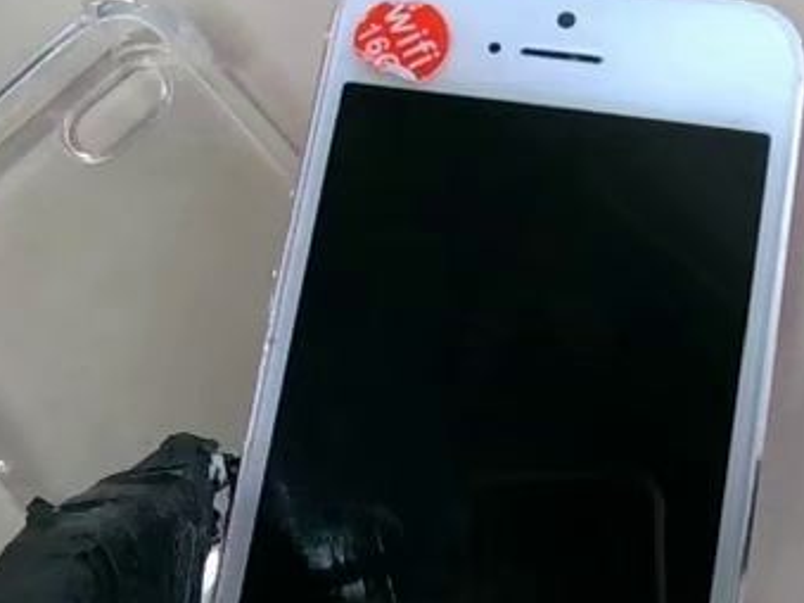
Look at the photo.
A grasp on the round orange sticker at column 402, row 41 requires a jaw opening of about 1 cm.
